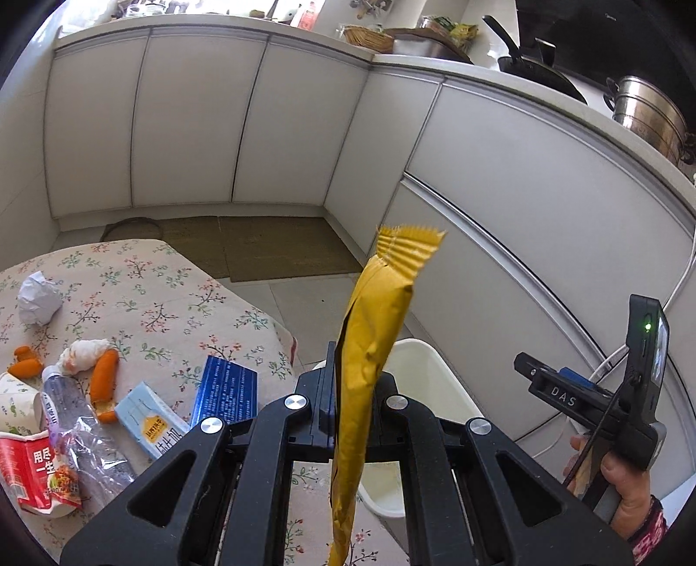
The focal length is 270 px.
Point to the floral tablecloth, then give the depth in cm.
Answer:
[174,305], 32.2 cm

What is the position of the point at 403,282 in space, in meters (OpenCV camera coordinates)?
(0.011, 0.000, 0.051)

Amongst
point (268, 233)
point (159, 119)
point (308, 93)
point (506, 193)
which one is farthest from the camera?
point (268, 233)

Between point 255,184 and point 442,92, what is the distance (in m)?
0.728

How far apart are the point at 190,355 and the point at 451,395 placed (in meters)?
0.377

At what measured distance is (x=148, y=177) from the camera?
2.235 feet

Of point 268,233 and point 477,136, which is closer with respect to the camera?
point 477,136

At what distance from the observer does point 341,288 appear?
2.923ft

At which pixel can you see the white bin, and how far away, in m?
(440, 383), 0.394 m

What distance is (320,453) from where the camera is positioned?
2.42 inches

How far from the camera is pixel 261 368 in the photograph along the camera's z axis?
0.981 feet

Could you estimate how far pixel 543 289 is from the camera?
16.59 inches

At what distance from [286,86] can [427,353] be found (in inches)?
35.40

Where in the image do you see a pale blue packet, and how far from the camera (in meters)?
(150, 420), 0.175 meters

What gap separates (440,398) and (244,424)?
1.309 feet

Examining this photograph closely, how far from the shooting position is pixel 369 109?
81.2cm

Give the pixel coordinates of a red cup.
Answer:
(35,475)

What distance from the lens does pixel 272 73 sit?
0.653 m

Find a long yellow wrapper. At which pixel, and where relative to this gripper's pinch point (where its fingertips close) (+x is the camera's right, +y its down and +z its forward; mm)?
(379, 331), offset (6, -25, -78)

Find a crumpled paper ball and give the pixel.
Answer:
[38,298]

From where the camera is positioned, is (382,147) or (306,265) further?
(306,265)

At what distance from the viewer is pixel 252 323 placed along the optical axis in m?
0.350

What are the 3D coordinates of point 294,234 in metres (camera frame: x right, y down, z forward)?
(-0.214, -0.198, 1.042)
